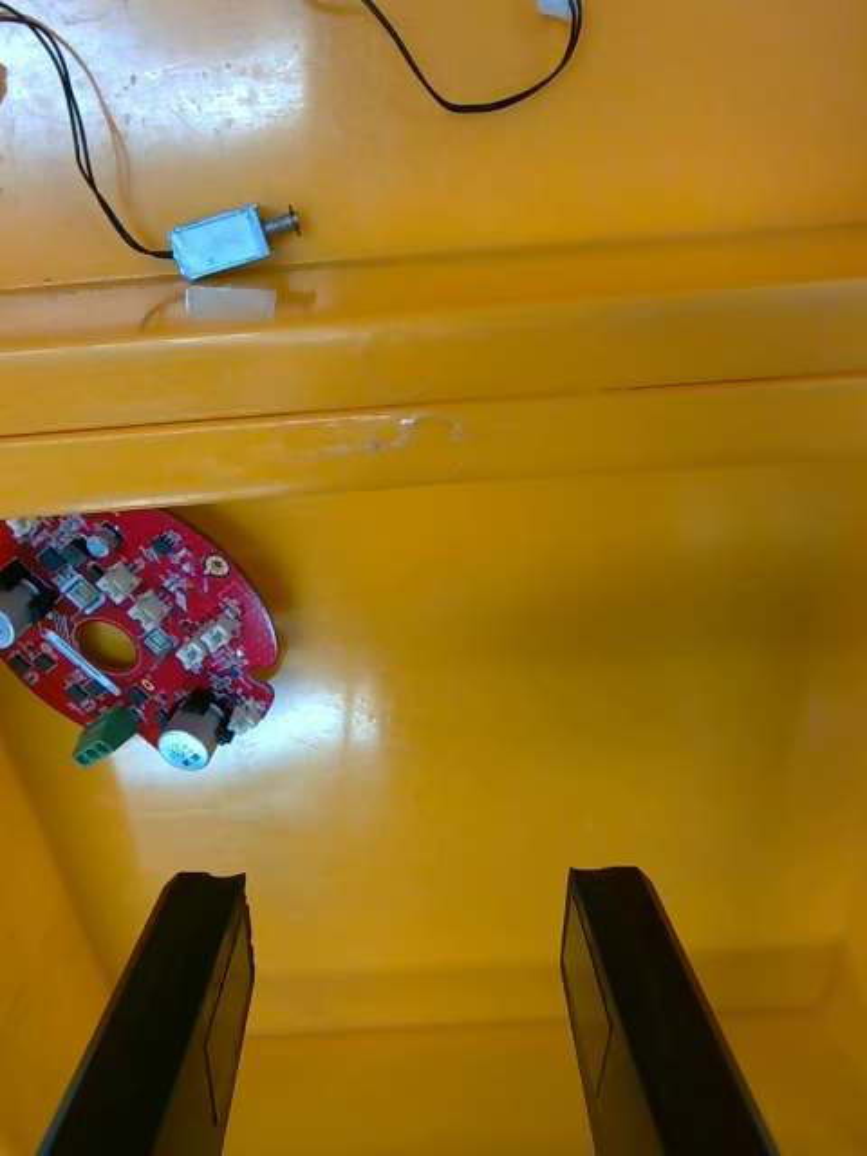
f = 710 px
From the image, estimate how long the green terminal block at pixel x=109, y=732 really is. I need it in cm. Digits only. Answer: 2.2
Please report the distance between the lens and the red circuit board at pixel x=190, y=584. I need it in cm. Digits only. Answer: 19.3
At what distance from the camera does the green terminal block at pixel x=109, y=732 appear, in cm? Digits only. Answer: 21.4
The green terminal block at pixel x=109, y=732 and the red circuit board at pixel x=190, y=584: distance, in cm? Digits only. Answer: 5.9
